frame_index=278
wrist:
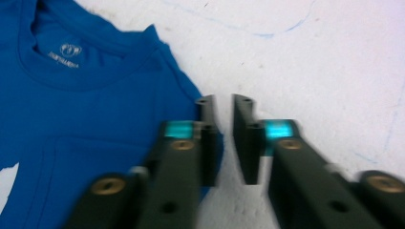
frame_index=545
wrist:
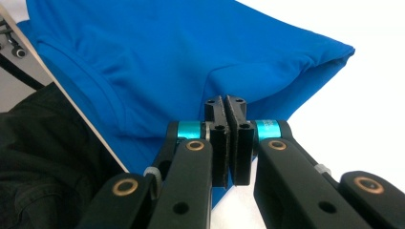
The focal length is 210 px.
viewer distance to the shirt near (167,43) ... 209mm
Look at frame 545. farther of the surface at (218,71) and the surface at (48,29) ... the surface at (48,29)
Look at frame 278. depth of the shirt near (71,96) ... 135mm
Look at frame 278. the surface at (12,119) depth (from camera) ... 134mm
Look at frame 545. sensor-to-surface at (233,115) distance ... 95mm
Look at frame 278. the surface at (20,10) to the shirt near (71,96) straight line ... 108mm
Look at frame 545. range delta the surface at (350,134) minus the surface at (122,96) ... 28mm
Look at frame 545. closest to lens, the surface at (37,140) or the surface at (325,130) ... the surface at (325,130)
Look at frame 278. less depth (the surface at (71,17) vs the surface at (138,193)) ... the surface at (138,193)
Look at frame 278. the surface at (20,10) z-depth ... 173mm
